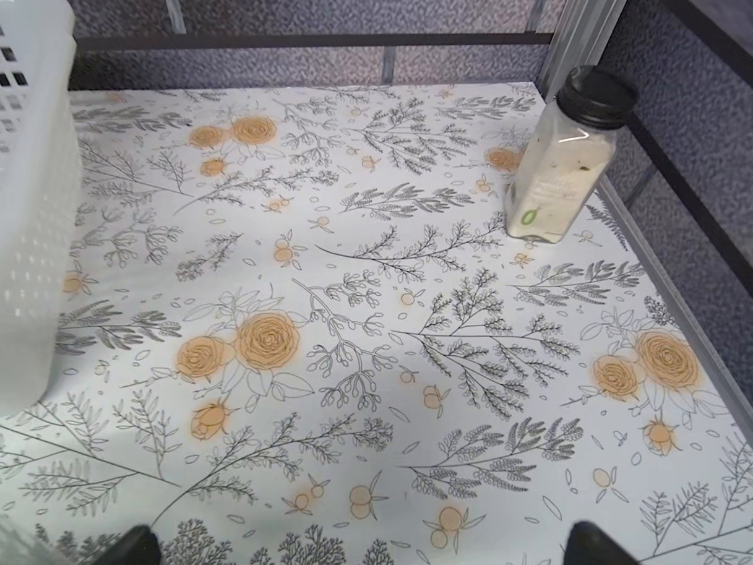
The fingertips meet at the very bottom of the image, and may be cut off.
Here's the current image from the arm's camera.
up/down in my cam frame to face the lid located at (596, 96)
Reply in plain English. In the picture, up.
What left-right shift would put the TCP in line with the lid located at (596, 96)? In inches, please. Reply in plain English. 5.5 inches right.
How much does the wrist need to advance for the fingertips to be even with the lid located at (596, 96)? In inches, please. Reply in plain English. Roughly 8.3 inches ahead of the tips.
